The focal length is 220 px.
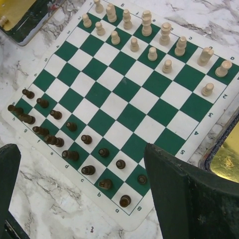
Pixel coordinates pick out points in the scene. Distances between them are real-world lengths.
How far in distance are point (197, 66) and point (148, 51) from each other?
3.29 inches

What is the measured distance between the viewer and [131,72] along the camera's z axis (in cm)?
39.6

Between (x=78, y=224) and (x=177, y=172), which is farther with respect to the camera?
(x=78, y=224)

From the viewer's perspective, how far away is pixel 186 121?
36.5 cm

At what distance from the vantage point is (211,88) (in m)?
0.35

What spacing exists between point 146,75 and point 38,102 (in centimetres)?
20.2

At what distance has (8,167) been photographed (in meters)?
0.12

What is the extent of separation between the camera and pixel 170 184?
106 millimetres

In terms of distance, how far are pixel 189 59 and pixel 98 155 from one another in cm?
22.5

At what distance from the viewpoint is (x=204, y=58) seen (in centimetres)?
36.1

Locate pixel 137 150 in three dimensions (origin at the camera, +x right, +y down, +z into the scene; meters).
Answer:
(0.029, 0.051, 0.364)

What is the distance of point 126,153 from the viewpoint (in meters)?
0.37

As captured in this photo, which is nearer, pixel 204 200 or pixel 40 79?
pixel 204 200

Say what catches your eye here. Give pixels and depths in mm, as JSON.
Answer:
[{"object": "board", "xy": [135, 94], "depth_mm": 386}]

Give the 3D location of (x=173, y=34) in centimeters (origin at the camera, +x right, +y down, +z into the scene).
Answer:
(9.4, -15.2, 40.2)

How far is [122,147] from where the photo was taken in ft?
1.21

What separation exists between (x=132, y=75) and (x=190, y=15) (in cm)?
15.0
